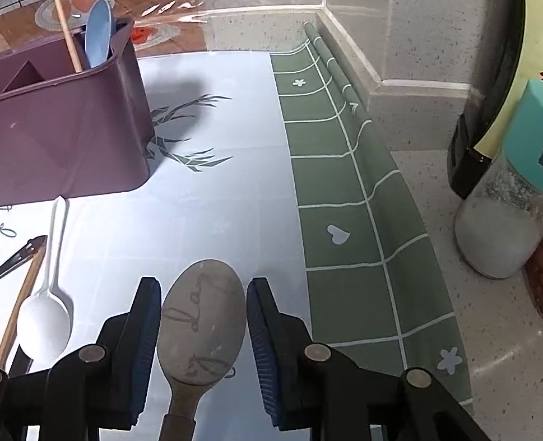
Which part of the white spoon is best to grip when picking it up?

Its thin handle

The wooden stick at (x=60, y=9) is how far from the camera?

17.8 cm

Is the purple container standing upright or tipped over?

Standing upright

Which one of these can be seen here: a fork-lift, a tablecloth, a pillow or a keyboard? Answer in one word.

Tablecloth

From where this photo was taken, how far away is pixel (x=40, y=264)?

19.7 cm

